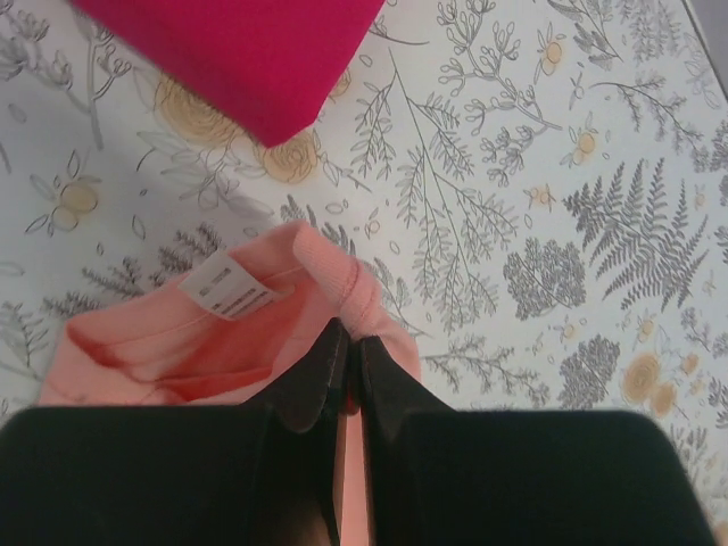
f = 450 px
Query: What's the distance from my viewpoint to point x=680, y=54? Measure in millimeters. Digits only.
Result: 282
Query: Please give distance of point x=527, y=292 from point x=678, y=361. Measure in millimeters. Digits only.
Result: 182
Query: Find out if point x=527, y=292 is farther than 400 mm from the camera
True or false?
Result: false
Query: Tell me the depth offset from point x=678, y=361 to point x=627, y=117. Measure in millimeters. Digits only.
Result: -79
